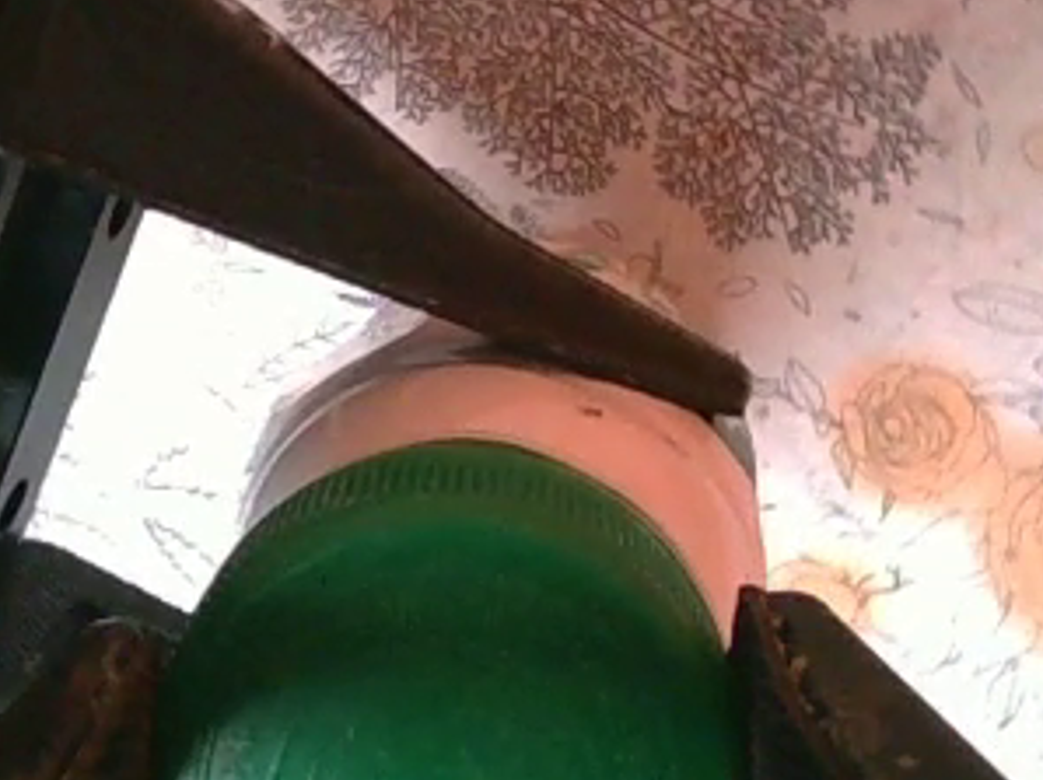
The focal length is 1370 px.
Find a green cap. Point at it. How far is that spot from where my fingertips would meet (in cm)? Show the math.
Where the fingertips would meet: pixel (443, 678), depth ≈ 9.6 cm
Green cap: pixel (463, 753), depth ≈ 8.7 cm
Forward = object depth - fingertip depth = 8.7 - 9.6 = -0.9 cm
Right of the fingertips ≈ 0.1 cm
Down from the fingertips ≈ 0.2 cm
Distance = √(forward² + right² + down²) = √((-0.9)² + 0.1² + 0.2²) = 0.9 cm
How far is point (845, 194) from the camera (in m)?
0.276
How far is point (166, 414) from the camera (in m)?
0.308
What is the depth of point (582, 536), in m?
0.090
